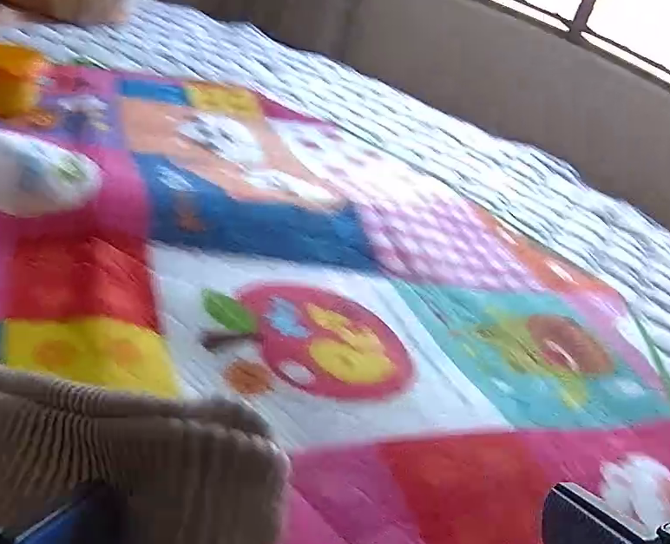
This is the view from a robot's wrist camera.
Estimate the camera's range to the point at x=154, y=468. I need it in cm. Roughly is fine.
About 12 cm.

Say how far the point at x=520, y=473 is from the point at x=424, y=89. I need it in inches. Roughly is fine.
The distance is about 76 in.

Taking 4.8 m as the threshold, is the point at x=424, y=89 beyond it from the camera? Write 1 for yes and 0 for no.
0

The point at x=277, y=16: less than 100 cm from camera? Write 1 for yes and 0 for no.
0

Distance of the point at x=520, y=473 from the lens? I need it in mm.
Approximately 333 mm.

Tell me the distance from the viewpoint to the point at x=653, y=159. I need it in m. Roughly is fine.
Somewhere near 1.81 m.

